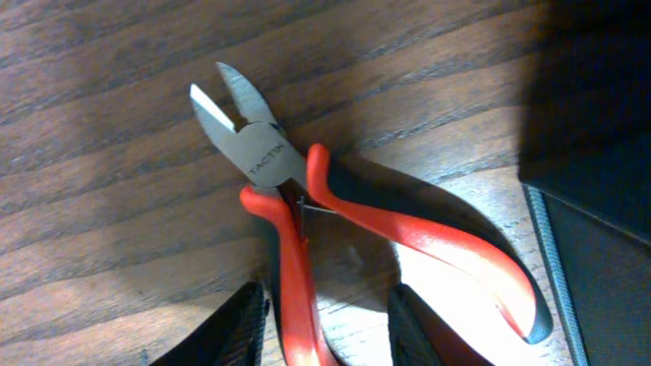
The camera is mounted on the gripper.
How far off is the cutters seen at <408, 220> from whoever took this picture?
Roughly 3.3 inches

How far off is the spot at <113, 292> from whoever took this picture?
Roughly 3.8 inches

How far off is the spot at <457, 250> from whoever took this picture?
Roughly 3.3 inches

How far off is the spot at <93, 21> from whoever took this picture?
Roughly 3.0 inches

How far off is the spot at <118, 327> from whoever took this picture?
Roughly 4.0 inches

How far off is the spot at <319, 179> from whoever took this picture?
Roughly 3.3 inches

